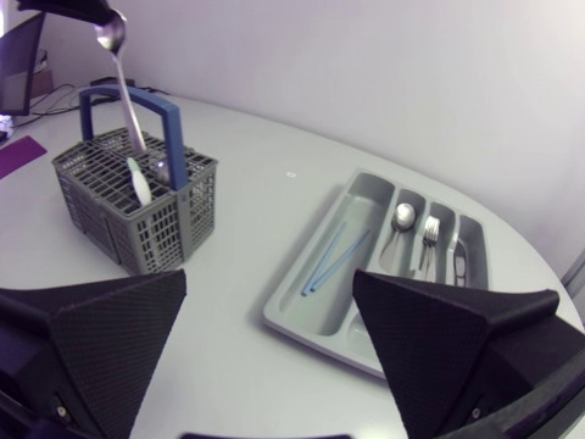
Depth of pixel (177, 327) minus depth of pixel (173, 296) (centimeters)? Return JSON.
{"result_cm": 18.9}
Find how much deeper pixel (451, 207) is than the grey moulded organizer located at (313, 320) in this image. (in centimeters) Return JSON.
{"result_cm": 15.0}
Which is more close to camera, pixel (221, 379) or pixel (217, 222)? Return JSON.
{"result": "pixel (221, 379)"}
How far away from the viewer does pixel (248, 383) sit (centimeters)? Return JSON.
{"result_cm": 24.3}
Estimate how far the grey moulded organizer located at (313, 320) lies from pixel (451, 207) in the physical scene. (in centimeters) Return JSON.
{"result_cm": 34.4}
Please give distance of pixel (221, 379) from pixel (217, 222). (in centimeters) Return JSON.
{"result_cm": 24.6}
